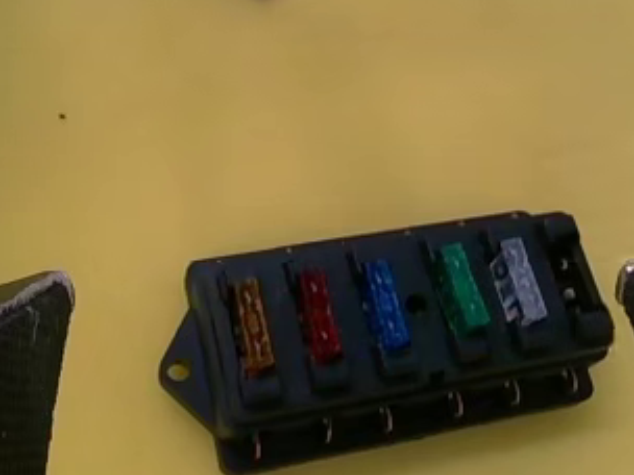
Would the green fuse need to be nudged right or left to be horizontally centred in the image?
Left.
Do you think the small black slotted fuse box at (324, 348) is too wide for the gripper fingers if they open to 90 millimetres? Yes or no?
No.
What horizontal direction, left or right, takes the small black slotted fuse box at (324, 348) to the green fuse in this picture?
Right.
